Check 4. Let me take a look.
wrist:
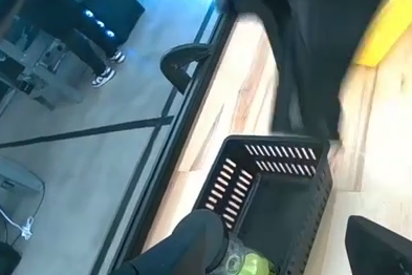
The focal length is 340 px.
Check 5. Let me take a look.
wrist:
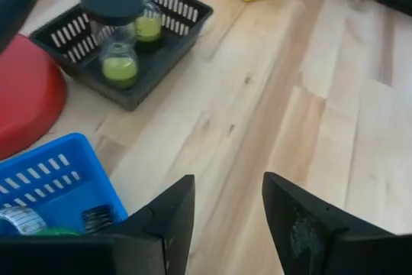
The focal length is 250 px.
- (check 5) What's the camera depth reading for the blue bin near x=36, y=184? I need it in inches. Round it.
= 7
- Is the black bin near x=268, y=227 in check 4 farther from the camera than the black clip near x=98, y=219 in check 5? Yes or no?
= yes
